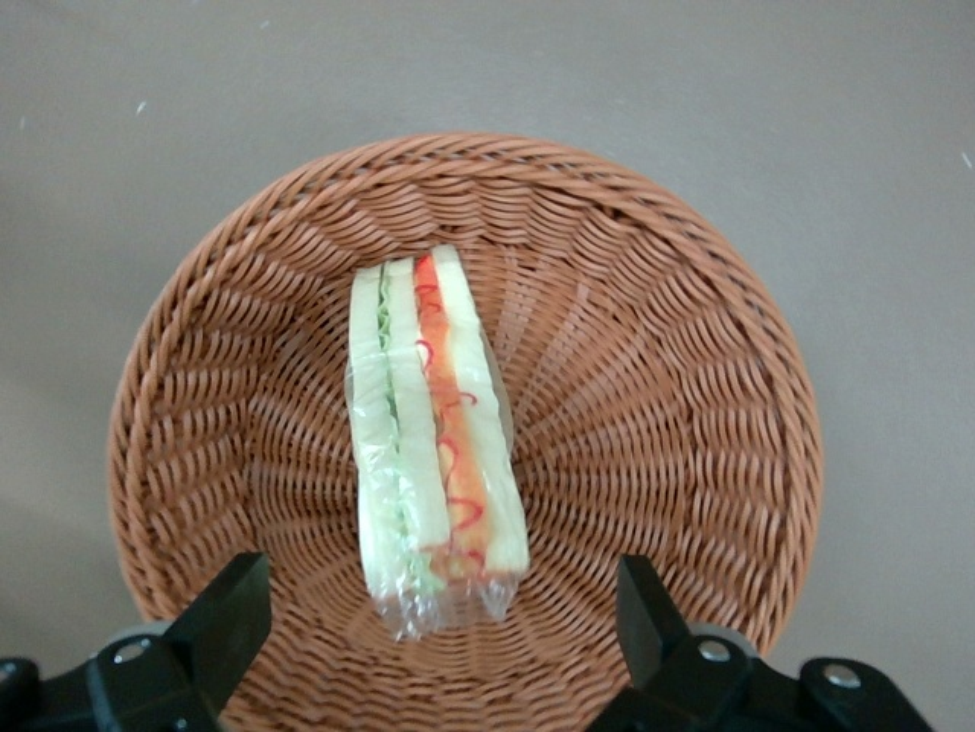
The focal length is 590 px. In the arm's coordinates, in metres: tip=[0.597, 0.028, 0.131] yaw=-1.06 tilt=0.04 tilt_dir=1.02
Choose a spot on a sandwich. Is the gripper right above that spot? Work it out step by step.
Sandwich: at (431, 441)
Going straight down, the gripper lands at: (449, 554)
Gap right in the image: about -0.008 m
Gap up in the image: about 0.027 m
Image right, in the arm's axes = (cos(yaw), sin(yaw)) = (cos(-1.06), sin(-1.06)) = (0.489, -0.872)
Image up, in the arm's axes = (-sin(yaw), cos(yaw)) = (0.872, 0.489)
Move = gap right * image right + gap up * image up = -0.008 * (0.489, -0.872) + 0.027 * (0.872, 0.489) = (0.020, 0.020) m
Target = tip + move = (0.597, 0.028) + (0.020, 0.020) = (0.617, 0.048) m
Distance to move = sqrt(0.020^2 + 0.020^2) = 0.028 m
Lined up (within 0.02 m)? 0.028 >= 0.02, so no
